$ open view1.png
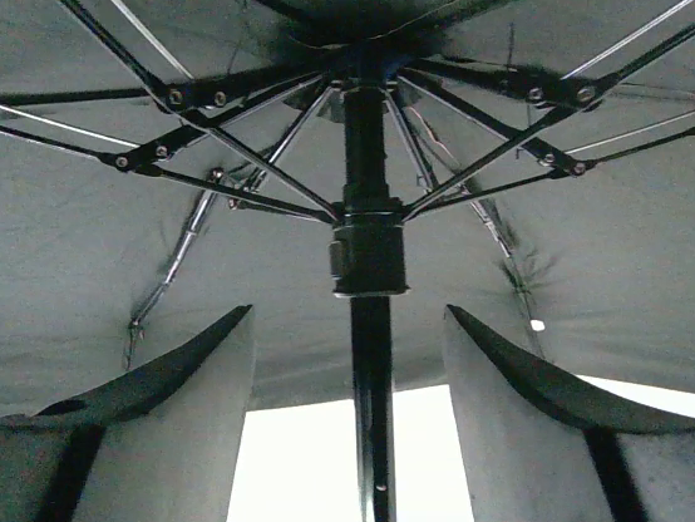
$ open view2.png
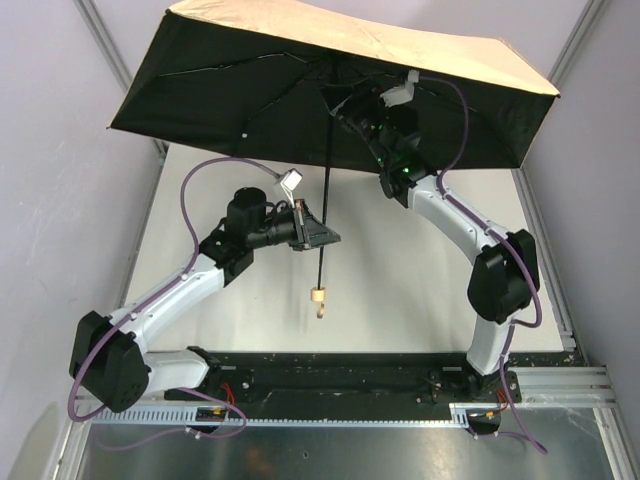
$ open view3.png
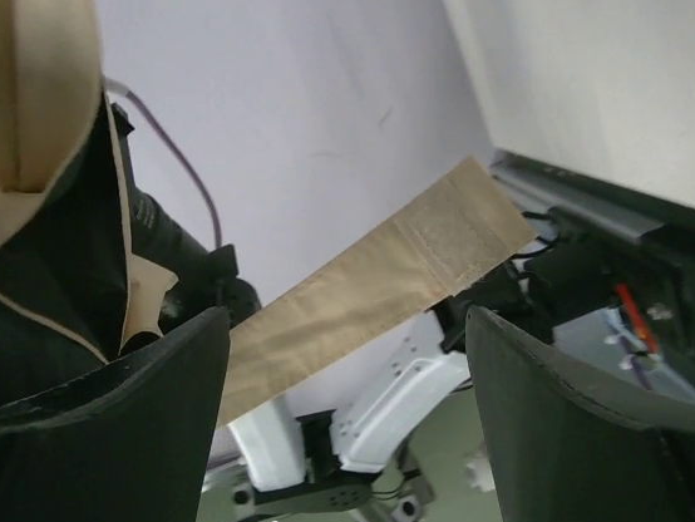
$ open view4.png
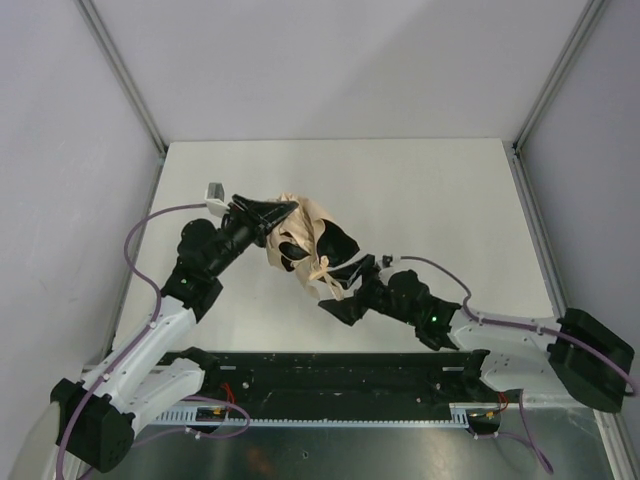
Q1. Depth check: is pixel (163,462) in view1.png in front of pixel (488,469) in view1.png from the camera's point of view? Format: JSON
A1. {"value": true}

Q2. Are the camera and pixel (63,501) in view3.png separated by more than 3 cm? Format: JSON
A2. {"value": true}

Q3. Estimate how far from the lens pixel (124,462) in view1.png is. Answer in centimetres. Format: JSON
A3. {"value_cm": 6.6}

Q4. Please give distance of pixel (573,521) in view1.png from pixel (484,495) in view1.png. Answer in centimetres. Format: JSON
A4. {"value_cm": 4.5}

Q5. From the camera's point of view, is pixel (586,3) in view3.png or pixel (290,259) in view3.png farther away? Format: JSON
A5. {"value": "pixel (290,259) in view3.png"}

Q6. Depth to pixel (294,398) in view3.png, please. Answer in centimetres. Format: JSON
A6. {"value_cm": 81.8}

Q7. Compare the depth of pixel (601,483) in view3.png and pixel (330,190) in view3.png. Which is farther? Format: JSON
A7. {"value": "pixel (330,190) in view3.png"}

